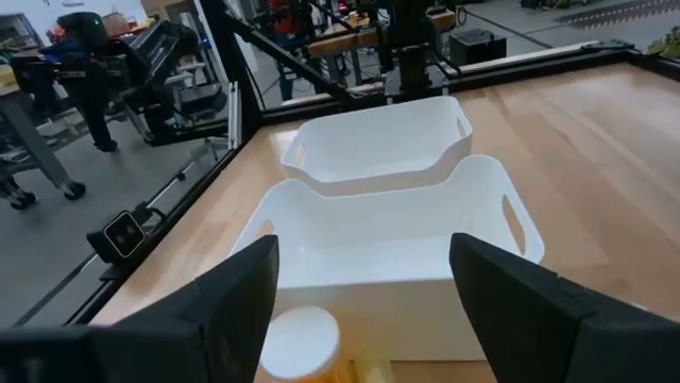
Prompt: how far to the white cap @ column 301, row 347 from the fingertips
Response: 11 cm.

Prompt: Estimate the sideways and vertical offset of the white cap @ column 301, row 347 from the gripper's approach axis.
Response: 3 cm to the left / 9 cm down.

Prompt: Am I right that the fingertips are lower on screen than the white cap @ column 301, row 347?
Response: No.

